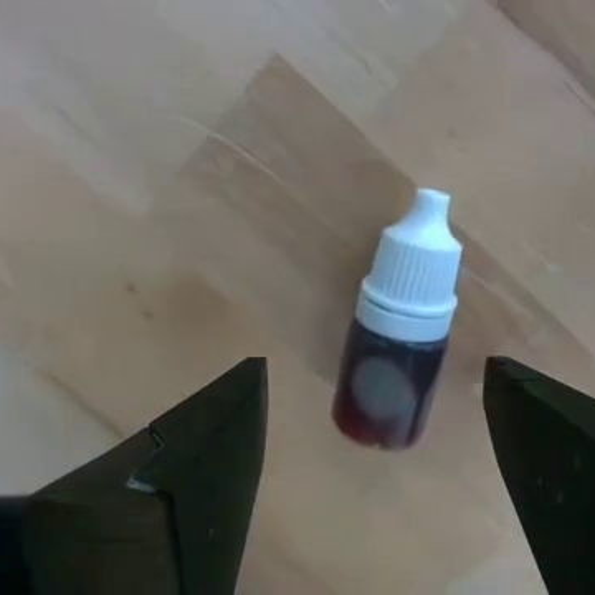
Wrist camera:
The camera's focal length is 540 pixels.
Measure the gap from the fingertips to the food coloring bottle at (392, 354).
1.5cm
